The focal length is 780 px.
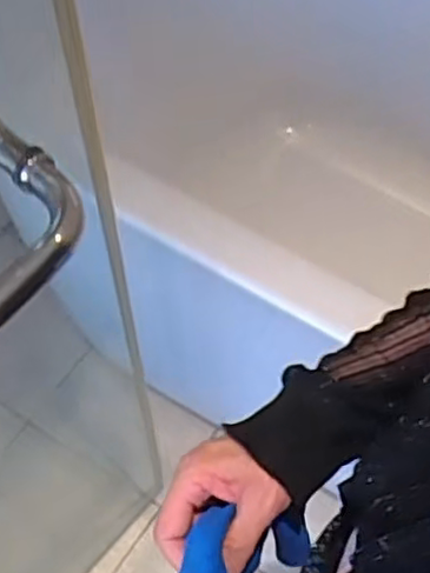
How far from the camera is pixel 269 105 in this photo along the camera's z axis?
1509 mm

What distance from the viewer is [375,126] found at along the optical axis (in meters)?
1.513

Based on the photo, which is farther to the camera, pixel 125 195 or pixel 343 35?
pixel 343 35

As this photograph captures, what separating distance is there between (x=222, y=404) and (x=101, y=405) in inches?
9.02

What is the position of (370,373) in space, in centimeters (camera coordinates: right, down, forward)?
(8.8, 5.0, 43.4)

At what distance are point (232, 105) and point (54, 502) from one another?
0.781m

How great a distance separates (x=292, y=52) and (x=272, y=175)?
9.68 inches

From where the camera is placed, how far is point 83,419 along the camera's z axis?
1.446 m

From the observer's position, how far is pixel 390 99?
4.908ft

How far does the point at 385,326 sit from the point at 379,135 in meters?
1.109

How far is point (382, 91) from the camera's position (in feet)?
4.906

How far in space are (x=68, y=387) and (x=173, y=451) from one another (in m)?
0.240

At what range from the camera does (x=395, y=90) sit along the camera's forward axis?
4.865 feet

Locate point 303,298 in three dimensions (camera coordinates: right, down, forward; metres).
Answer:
(0.099, 0.016, 0.883)

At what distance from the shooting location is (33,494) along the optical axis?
134.0cm

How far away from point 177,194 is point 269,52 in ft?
1.930

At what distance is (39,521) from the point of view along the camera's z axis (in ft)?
4.314

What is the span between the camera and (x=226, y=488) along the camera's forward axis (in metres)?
0.428

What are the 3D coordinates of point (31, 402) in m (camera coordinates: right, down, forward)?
(-0.337, 0.217, 1.425)
